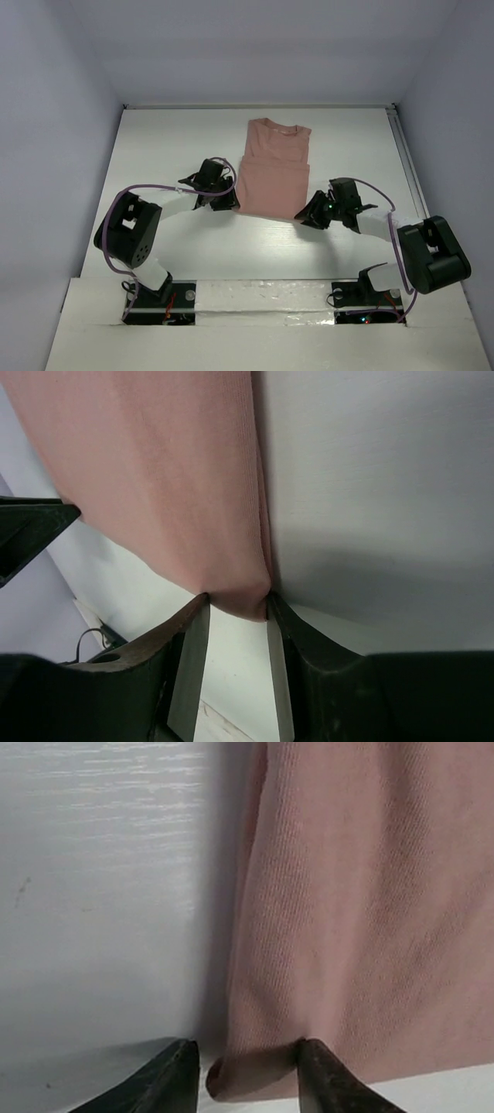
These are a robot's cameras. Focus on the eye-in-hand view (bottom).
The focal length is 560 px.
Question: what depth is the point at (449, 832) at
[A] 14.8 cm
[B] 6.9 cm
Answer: A

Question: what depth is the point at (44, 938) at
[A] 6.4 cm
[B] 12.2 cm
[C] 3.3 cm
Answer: B

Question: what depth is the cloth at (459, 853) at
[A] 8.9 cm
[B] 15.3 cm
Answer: B

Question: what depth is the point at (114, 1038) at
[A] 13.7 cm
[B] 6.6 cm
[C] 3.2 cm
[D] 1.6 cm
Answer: A

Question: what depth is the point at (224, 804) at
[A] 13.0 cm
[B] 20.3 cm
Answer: A

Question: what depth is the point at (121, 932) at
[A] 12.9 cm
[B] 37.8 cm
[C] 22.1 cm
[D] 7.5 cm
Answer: A

